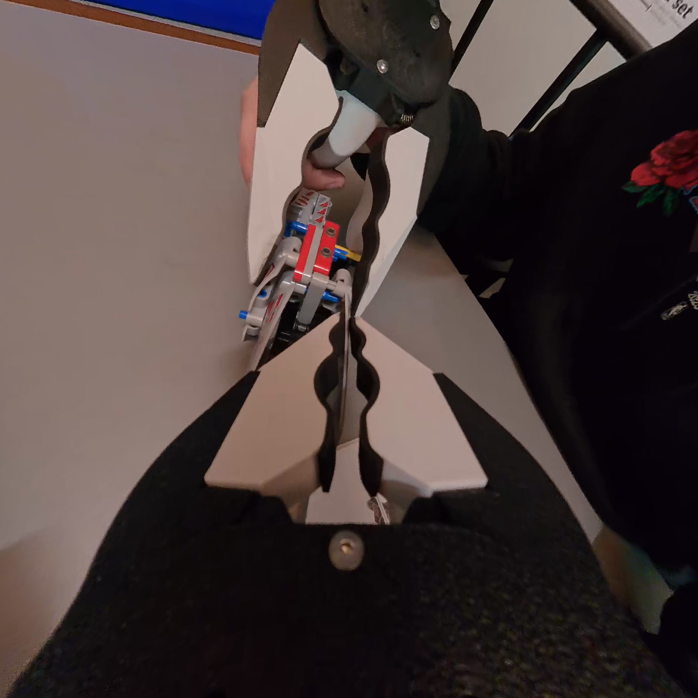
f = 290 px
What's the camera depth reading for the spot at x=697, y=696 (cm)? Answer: 19.5 cm
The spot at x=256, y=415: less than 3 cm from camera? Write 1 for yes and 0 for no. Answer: 0
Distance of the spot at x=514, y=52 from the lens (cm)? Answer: 147.4 cm
